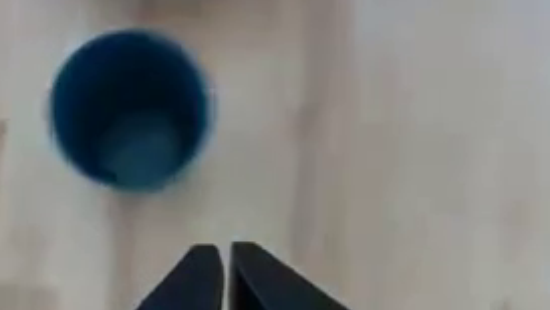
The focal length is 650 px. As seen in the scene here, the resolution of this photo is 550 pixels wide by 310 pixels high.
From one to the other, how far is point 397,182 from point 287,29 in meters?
0.120

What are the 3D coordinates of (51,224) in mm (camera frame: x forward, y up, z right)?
(382, -42, -137)

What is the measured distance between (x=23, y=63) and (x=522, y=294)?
339 millimetres

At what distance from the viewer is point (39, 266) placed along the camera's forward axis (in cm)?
37.5

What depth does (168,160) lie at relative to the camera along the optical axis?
1.300ft

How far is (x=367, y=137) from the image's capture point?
0.427 meters

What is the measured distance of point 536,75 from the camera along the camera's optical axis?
0.454 meters

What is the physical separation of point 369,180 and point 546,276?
0.392 ft

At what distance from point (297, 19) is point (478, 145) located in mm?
139

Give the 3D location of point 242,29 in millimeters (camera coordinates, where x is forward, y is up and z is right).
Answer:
(429, 82, -22)

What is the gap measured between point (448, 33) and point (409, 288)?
167 millimetres

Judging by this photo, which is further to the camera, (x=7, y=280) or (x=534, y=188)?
(x=534, y=188)

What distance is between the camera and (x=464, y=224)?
1.392ft

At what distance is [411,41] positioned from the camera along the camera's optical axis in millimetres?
446

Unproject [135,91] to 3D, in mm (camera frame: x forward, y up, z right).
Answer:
(365, 36, -80)

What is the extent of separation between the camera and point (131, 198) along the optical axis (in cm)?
39.3

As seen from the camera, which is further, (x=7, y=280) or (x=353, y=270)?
(x=353, y=270)

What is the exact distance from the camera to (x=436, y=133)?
43.4cm

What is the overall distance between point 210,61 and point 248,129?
0.167 feet

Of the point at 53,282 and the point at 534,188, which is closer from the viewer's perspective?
the point at 53,282

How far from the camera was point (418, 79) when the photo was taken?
441 mm
